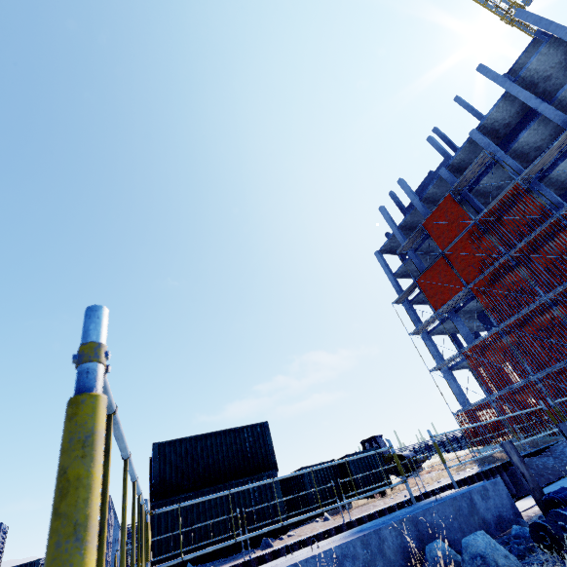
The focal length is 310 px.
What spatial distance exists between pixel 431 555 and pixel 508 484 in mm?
16715

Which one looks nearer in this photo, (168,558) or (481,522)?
(481,522)

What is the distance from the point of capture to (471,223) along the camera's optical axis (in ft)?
86.4

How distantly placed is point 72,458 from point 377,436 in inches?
1063

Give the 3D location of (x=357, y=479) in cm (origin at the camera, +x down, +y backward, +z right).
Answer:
(1130, -1796, 424)

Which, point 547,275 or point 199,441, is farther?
point 547,275

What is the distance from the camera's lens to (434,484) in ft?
53.3

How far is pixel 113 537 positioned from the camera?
1156cm

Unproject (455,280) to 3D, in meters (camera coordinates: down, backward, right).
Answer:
(-0.31, -27.57, 15.27)

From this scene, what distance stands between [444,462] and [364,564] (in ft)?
9.52

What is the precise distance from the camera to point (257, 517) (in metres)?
13.9

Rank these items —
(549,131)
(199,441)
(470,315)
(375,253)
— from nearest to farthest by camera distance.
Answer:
(199,441) → (549,131) → (470,315) → (375,253)

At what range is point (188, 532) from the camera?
12785 mm

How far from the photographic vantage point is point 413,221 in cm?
3644

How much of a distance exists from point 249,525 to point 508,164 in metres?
31.0

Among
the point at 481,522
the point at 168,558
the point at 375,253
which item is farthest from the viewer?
the point at 375,253

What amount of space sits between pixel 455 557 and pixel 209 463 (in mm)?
15200

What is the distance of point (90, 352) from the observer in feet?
2.23

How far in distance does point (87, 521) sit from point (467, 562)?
11.3 feet

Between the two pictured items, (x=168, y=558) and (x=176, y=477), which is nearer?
(x=168, y=558)

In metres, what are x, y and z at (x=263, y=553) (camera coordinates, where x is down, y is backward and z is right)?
(9.07, -10.49, -0.67)

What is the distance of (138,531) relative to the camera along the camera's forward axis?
2170mm

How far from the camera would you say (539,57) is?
24.3 metres
